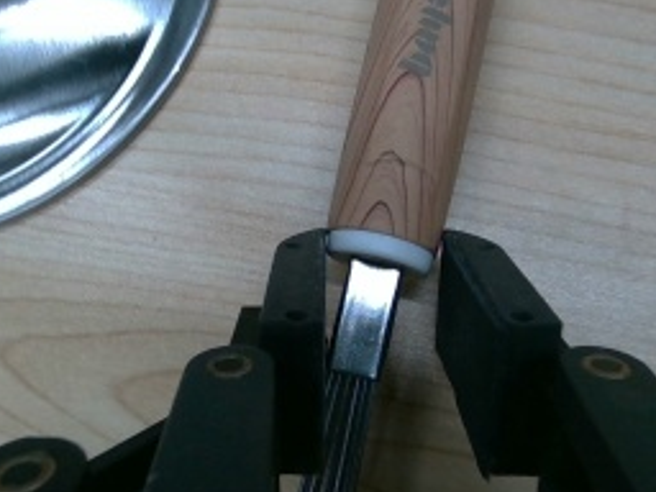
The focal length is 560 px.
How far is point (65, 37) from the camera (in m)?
0.13
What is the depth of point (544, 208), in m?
0.12
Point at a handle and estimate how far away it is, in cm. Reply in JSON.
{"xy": [431, 26], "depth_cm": 9.0}
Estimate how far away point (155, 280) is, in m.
0.12
